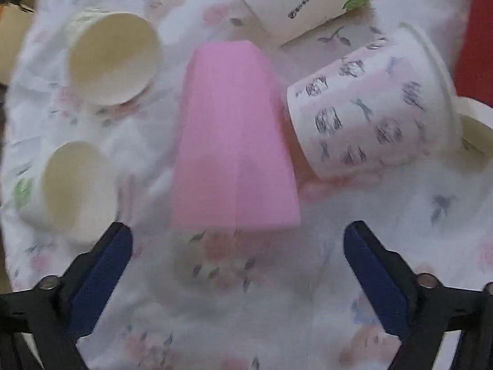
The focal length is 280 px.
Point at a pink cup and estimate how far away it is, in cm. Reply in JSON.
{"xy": [235, 181], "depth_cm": 11.4}
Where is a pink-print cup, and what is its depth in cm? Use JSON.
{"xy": [379, 108], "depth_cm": 10.1}
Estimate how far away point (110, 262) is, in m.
0.09
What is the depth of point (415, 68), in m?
0.09
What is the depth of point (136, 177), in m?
0.19
